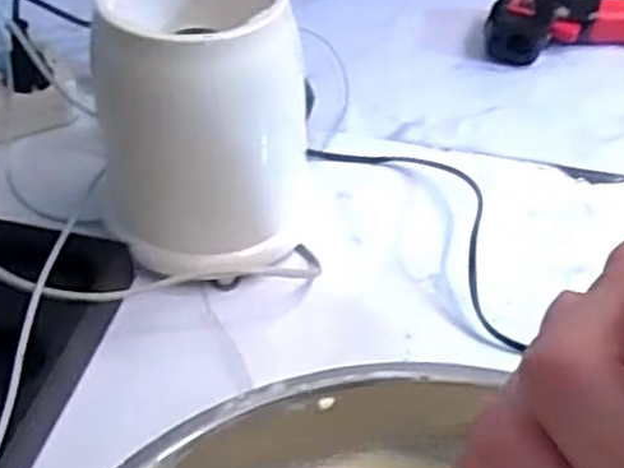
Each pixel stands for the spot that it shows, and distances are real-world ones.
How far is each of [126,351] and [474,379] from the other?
23.7 cm

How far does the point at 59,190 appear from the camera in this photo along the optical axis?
0.594m

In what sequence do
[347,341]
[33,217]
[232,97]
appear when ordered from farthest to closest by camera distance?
[33,217] → [347,341] → [232,97]

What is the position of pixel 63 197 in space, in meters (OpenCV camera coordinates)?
(-0.173, -0.025, 0.589)

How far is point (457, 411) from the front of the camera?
347 millimetres

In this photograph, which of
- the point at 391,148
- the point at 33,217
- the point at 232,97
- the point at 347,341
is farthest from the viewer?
the point at 391,148

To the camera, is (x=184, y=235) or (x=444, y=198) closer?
(x=184, y=235)

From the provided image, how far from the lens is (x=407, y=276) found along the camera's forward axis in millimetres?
549

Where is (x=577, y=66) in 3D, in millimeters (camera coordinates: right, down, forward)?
(237, -149, 746)

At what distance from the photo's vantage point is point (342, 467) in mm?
356

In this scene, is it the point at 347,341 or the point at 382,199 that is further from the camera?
the point at 382,199

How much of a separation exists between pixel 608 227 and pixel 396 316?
0.594 feet

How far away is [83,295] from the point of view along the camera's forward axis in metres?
0.479

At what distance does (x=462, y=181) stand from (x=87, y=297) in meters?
0.280

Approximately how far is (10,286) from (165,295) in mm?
92

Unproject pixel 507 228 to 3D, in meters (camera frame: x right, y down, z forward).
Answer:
(0.139, -0.004, 0.591)

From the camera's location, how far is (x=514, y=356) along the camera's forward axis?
19.74 inches

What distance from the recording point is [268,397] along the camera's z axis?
0.333 metres

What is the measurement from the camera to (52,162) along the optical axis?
24.78 inches

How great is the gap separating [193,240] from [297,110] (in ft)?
0.334

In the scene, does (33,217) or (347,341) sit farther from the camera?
(33,217)

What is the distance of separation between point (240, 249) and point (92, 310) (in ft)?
0.319

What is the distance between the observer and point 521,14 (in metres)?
0.737
